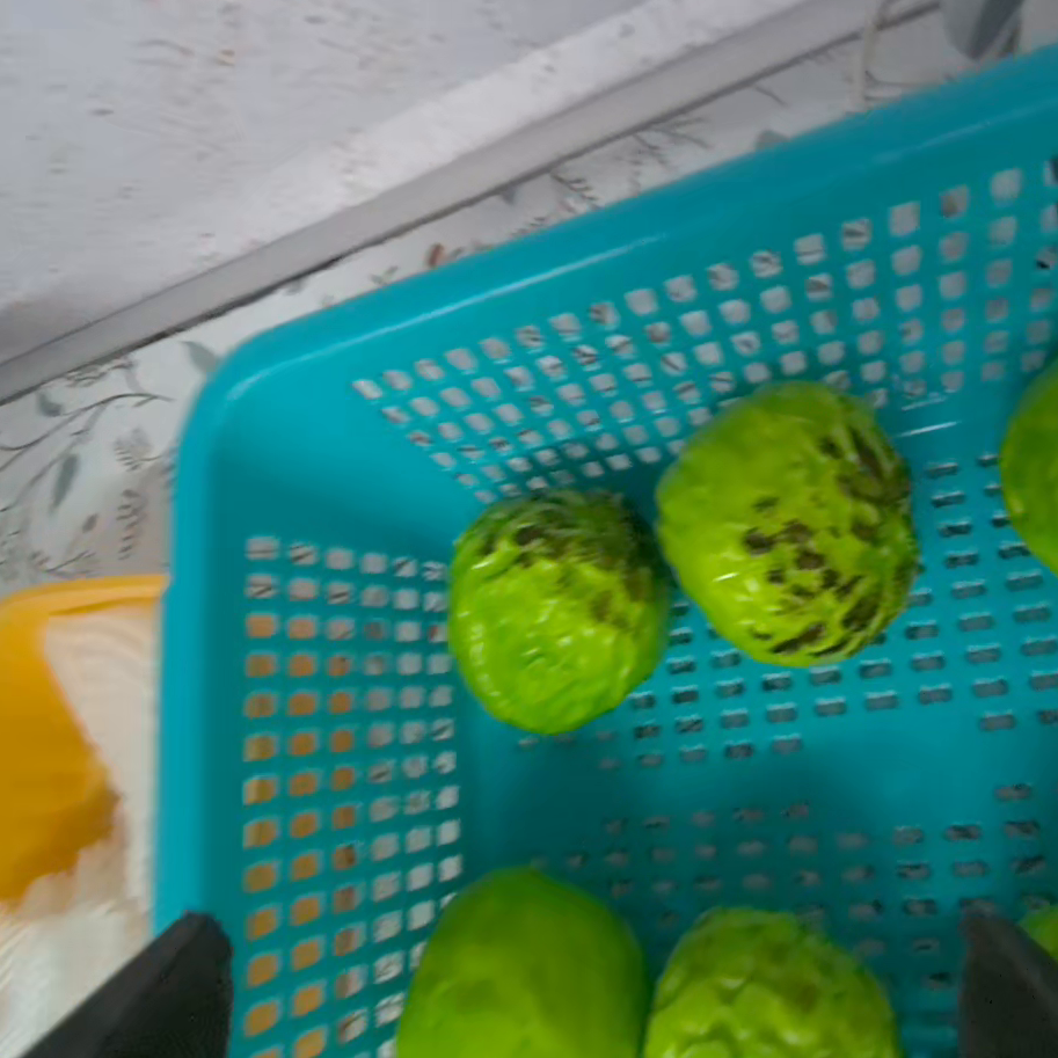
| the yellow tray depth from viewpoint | 13 in |
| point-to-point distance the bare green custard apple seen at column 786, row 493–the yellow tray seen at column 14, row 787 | 13 in |
